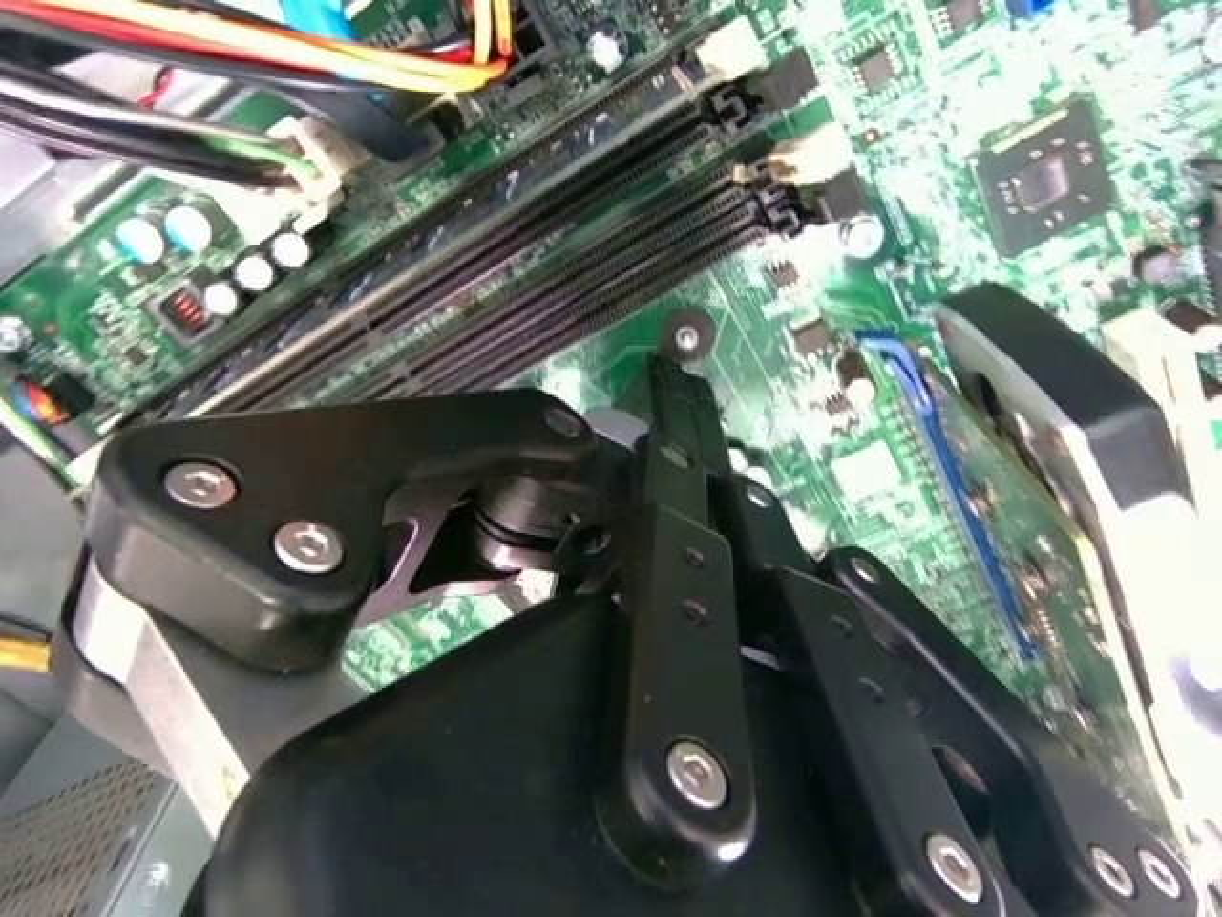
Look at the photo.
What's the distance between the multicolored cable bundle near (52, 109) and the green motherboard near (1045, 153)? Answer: 15.4 centimetres
